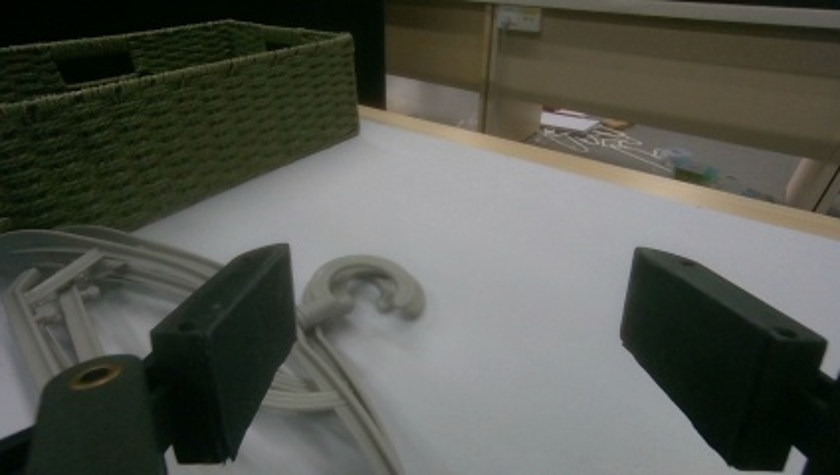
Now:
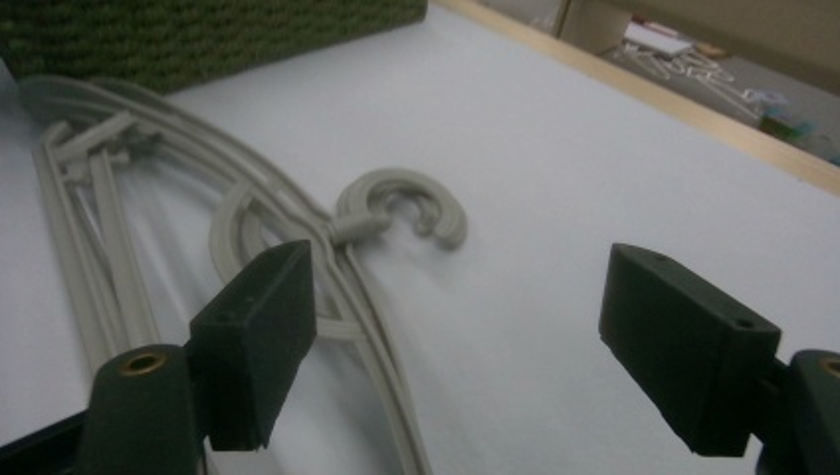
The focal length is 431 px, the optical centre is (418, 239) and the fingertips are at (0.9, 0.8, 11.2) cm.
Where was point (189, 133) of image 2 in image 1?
[156, 257]
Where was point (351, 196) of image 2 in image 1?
[314, 285]
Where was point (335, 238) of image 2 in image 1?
[304, 323]
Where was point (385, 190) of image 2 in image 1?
[344, 277]
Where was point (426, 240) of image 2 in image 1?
[389, 314]
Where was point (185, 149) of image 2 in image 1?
[152, 274]
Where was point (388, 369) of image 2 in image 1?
[371, 429]
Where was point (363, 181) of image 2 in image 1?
[323, 270]
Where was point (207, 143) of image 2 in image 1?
[173, 263]
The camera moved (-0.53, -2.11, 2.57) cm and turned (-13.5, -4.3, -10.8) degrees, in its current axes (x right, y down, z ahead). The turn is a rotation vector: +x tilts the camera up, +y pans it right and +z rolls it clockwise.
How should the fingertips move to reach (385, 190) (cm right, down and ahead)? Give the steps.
Same point in image 1: (344, 277)
Lens distortion: small
Without the rotation = (344, 277) rotated by (13.5, 4.3, 10.8) degrees = (380, 164)
Shift in y = 164 − 190 = -26 px
Pixels from centre = 164 − 239 = -75 px
Depth = (focal length × move down − pixels from centre × move ahead) ÷ shift = (431 × (-2.11) − (-75) × 2.57) ÷ (-26) = (-909.41 − (-192.75)) ÷ (-26) = -716.66 ÷ (-26) = 27.6 cm
Right of the camera = (x − centre x) × depth ÷ focal length = (385 − 418) × 27.6 ÷ 431 = -2.1 cm
Down from the camera = (y − centre y) × depth ÷ focal length = (190 − 239) × 27.6 ÷ 431 = -3.1 cm
From the fingertips = (right, down, depth) − fingertips = (-2.1, -3.1, 27.6) − (0.9, 0.8, 11.2) = (-3.0, -3.9, 16.4) cm
Between the fingers? no
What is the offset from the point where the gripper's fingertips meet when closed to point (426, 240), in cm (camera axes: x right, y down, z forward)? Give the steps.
Same point in image 1: (389, 314)
Lens distortion: small
Without the rotation = (389, 314) rotated by (13.5, 4.3, 10.8) degrees = (418, 209)
Shift in y = 209 − 240 = -31 px
Pixels from centre = 209 − 239 = -30 px
Depth = (focal length × move down − pixels from centre × move ahead) ÷ shift = (431 × (-2.11) − (-30) × 2.57) ÷ (-31) = (-909.41 − (-77.1)) ÷ (-31) = -832.31 ÷ (-31) = 26.8 cm
Right of the camera = (x − centre x) × depth ÷ focal length = (426 − 418) × 26.8 ÷ 431 = 0.5 cm
Down from the camera = (y − centre y) × depth ÷ focal length = (240 − 239) × 26.8 ÷ 431 = 0.1 cm
From the fingertips = (right, down, depth) − fingertips = (0.5, 0.1, 26.8) − (0.9, 0.8, 11.2) = (-0.4, -0.7, 15.6) cm
Between the fingers? no
